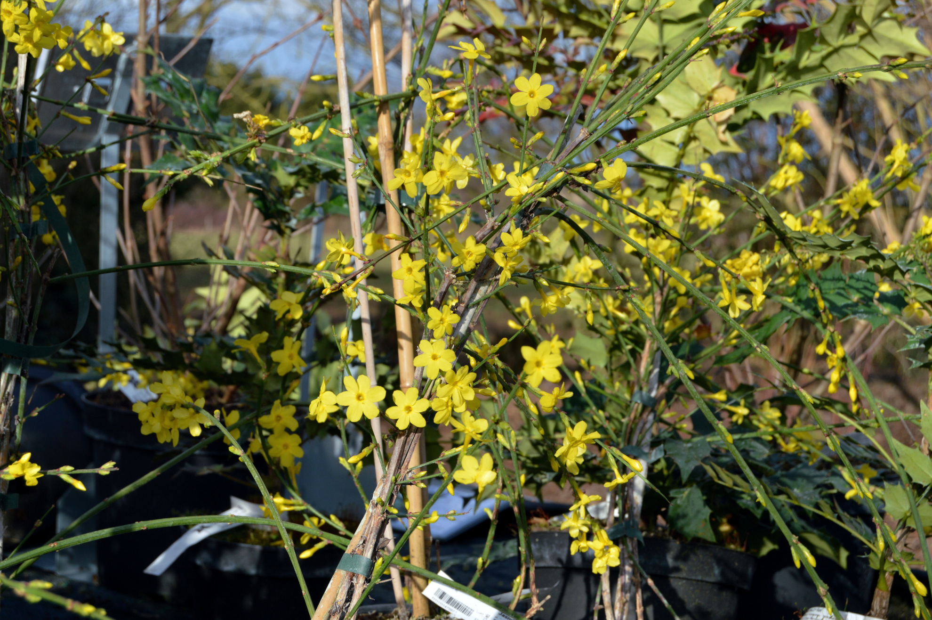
the grey metal post @ x=312, y=259 camera range: 106.3 centimetres.
the plant pot rim @ x=658, y=559 depth value: 65.1 centimetres.
closest to lens, the white plastic strip @ x=202, y=534 or the black plastic pot @ x=152, y=497: The white plastic strip.
